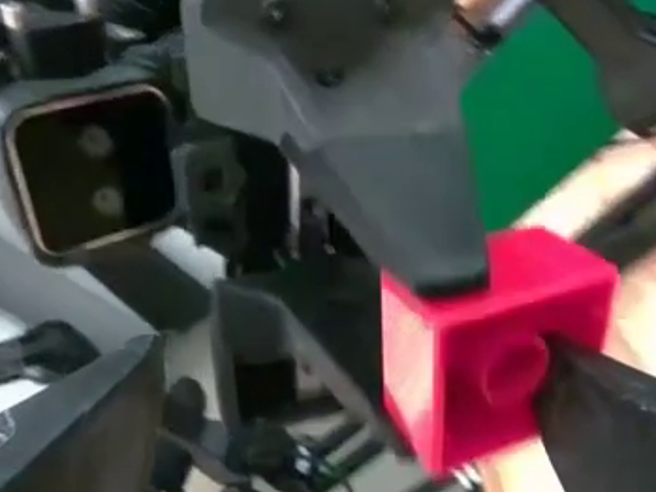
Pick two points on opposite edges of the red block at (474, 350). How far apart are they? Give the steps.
Physical span ≈ 4.0 cm
Edge pixels: (384, 385), (611, 300)
Span in the image = √((611 − 384)² + (385 − 300)²) = 242 px
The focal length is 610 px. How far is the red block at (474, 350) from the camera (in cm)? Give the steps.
Distance = focal length × physical span ÷ span in the image = 610 × 4.0 ÷ 242 = 10.1 cm
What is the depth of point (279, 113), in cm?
12.2
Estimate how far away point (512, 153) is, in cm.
158.0
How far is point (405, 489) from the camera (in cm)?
190.1
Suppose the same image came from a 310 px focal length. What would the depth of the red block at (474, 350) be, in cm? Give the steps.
Distance = focal length × physical span ÷ span in the image = 310 × 4.0 ÷ 242 = 5.1 cm
